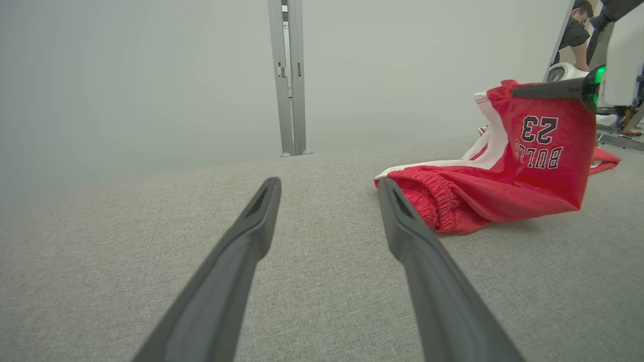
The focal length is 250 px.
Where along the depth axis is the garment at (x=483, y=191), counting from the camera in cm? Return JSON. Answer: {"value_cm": 25.1}
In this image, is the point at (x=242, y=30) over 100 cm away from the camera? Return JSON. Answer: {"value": false}
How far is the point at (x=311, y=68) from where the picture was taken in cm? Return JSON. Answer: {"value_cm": 67.8}
